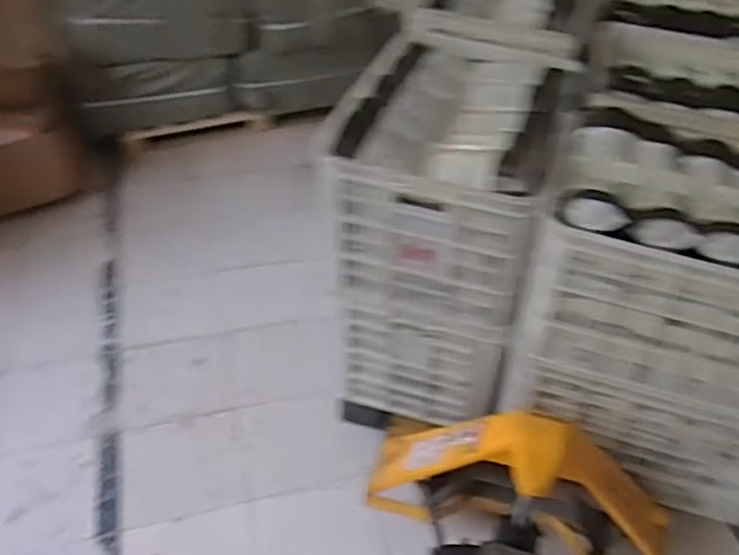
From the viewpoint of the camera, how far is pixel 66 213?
2.733 m

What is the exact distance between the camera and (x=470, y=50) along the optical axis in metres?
1.581

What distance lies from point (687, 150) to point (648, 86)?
1.011 feet

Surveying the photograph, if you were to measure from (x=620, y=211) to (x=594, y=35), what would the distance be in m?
0.762

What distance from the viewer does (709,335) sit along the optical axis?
42.62 inches

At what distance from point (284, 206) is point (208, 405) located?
0.652 meters

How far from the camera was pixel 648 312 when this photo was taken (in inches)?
43.55

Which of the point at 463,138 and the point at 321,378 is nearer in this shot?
the point at 463,138

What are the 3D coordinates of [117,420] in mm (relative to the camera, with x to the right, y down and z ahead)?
(-692, 399, 1898)

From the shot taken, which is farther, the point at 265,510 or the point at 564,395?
the point at 265,510

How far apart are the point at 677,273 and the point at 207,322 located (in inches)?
58.90

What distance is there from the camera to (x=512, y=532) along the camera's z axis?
1.202 m

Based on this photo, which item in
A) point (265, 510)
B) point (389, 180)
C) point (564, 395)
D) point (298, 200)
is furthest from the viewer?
point (298, 200)

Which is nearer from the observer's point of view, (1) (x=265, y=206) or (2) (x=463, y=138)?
(2) (x=463, y=138)

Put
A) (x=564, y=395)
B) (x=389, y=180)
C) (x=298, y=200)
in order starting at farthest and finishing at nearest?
(x=298, y=200), (x=564, y=395), (x=389, y=180)

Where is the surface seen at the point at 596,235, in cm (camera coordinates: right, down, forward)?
(37.4, -6.8, 107.2)

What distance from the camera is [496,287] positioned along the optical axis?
1.263m

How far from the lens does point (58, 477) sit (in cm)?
171.5

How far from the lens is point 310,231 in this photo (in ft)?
7.038

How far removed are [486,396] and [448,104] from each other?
2.108ft

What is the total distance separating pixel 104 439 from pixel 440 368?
933 mm

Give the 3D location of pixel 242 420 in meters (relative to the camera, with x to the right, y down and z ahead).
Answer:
(-0.357, 0.409, 1.915)

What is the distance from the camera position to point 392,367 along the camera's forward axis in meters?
1.525
